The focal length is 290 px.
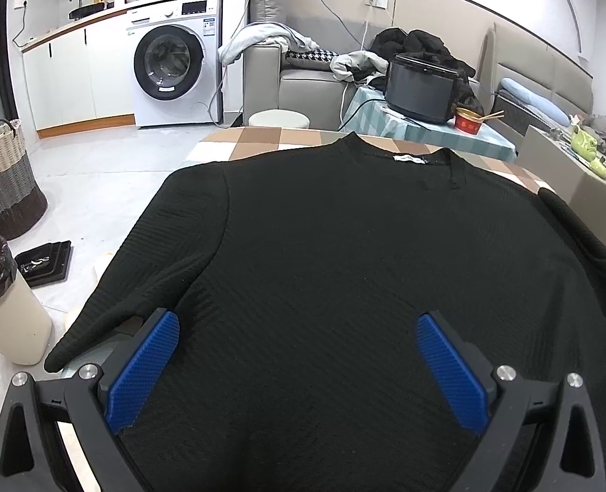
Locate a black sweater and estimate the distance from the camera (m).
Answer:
(351,262), 0.245 m

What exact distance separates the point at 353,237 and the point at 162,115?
6.240 feet

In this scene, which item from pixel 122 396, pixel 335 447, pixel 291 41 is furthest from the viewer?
pixel 291 41

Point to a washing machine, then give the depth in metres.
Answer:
(171, 72), 1.460 metres

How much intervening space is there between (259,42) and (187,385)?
5.086ft

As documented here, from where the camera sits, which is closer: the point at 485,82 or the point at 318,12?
the point at 318,12

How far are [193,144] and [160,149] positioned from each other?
20.8 centimetres

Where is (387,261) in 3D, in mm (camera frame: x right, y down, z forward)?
(75, 14, 250)

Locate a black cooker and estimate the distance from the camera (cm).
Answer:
[421, 86], 82.8 cm

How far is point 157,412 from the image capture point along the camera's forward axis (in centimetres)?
13.7

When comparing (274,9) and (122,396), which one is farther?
(274,9)

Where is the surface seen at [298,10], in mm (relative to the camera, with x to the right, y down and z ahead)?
(-22, -1779, 1646)

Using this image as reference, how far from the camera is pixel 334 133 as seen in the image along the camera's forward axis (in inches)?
19.00

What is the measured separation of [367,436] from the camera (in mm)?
141

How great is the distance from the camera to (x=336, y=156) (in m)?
0.384

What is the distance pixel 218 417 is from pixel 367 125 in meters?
1.162

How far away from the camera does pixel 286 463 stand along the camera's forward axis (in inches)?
4.98

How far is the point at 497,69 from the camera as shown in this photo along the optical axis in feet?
6.407

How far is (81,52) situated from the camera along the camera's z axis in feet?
4.172

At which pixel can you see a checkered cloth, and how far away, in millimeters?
(259, 142), 432 millimeters

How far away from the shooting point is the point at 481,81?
216.8cm
